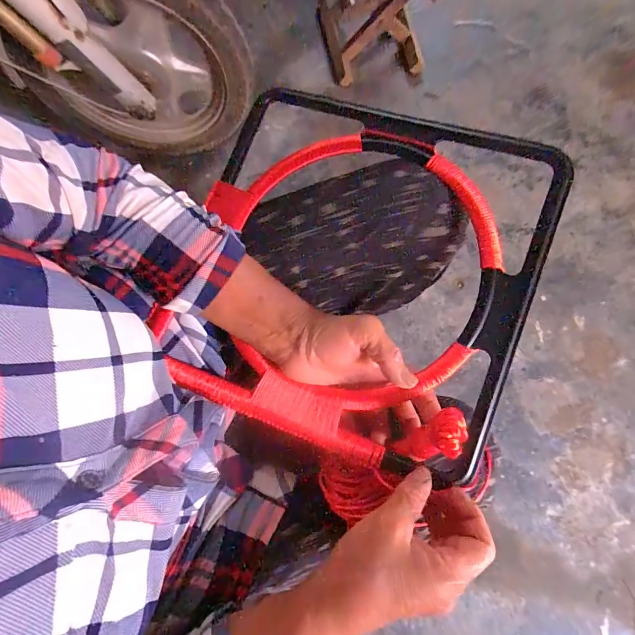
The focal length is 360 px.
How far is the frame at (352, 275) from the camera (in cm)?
33.6
